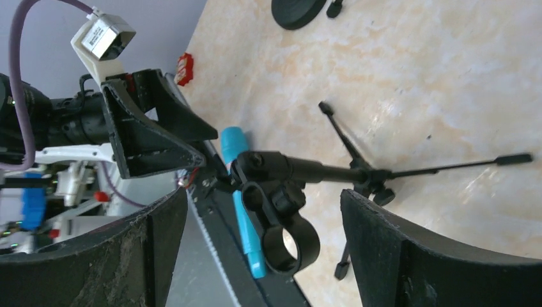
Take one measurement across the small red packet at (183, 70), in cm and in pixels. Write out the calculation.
Real span ≈ 7.5 cm
Edges: (183, 85), (185, 52)
Span in pixels = √((185 − 183)² + (85 − 52)²) = 33 px
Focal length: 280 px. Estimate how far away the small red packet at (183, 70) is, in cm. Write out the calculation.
Distance from the camera = focal length × real span / span in pixels = 280 × 7.5 / 33 = 63.6 cm
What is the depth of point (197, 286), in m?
0.521
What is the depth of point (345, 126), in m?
0.343
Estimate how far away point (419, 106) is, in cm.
28.3
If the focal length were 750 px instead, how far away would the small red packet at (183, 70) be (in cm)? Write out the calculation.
Distance from the camera = focal length × real span / span in pixels = 750 × 7.5 / 33 = 170.5 cm
